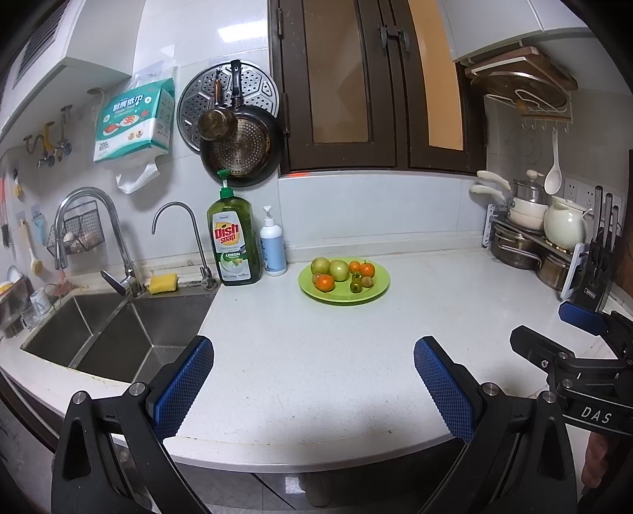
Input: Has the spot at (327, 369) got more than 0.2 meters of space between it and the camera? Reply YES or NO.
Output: YES
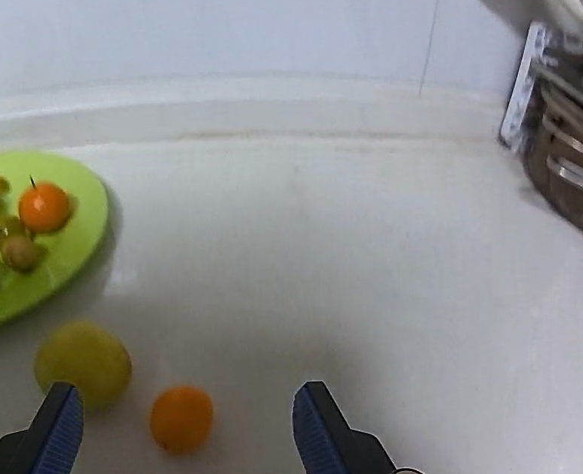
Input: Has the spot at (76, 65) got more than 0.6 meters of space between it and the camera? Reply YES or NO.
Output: NO
